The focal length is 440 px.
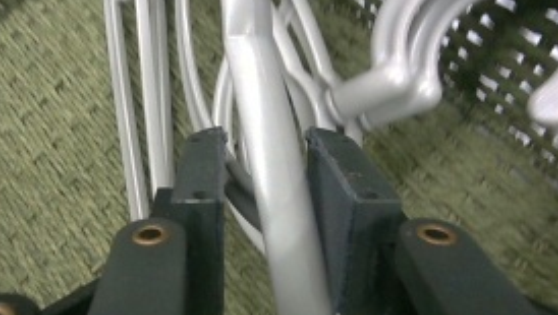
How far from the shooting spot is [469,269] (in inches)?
2.65

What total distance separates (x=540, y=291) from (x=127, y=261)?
18.9 cm

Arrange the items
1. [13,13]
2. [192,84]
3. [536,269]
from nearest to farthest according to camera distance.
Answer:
[536,269], [192,84], [13,13]

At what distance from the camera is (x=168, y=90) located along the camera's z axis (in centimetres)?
23.1

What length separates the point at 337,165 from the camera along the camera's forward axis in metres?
0.09

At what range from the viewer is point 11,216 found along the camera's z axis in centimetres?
21.3

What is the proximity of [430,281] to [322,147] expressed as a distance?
4.1 cm

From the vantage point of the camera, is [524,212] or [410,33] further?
[524,212]

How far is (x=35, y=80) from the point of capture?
237mm

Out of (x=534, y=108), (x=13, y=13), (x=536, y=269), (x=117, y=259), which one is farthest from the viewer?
(x=13, y=13)

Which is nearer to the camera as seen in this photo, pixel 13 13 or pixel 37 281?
pixel 37 281

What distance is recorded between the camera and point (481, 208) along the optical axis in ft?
0.68

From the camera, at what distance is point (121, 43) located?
0.24 m

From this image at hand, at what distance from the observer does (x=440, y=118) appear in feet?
0.72

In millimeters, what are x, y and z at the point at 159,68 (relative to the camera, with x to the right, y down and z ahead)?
(-66, -49, 235)

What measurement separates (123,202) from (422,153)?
0.15m

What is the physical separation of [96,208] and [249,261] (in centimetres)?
8.0

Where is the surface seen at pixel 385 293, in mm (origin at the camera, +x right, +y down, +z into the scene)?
(18, 24, 82)

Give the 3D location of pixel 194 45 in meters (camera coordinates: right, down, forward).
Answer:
(-0.047, -0.062, 0.237)

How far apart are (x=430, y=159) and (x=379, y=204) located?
14.7cm

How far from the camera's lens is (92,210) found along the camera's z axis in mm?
211

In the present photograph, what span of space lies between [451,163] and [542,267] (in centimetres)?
5.5

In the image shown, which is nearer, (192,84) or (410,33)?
(410,33)
